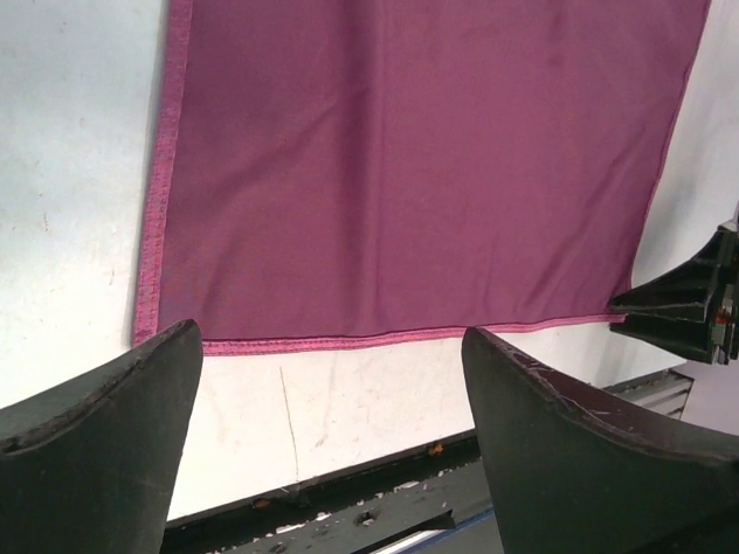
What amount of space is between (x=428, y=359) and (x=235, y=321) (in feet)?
0.493

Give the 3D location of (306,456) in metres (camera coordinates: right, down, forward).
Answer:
(-0.036, 0.102, 0.283)

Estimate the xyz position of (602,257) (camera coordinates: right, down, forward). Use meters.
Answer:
(0.209, -0.017, 0.467)

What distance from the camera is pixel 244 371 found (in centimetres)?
23.9

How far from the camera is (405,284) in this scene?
11.78 inches

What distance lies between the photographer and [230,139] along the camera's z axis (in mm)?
204

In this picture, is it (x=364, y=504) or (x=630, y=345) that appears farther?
(x=630, y=345)

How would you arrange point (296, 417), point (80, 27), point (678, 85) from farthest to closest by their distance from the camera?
point (678, 85), point (296, 417), point (80, 27)

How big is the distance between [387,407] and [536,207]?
7.05 inches

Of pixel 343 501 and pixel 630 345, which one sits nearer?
pixel 343 501

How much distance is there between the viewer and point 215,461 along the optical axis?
241mm

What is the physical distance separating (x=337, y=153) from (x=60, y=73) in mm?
120

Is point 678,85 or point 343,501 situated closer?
point 343,501

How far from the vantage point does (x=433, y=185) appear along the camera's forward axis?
11.54 inches

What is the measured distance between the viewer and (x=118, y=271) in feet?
0.615

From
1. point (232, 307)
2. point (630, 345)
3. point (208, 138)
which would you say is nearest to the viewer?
point (208, 138)

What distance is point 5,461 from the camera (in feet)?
0.194

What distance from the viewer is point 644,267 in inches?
21.34

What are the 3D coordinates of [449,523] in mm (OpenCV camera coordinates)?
(63, 197, 405)

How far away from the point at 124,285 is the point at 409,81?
0.171 meters

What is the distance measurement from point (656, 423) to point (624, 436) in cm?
1.3

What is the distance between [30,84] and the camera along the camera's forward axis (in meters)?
0.154

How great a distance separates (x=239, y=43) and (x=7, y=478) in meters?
0.181
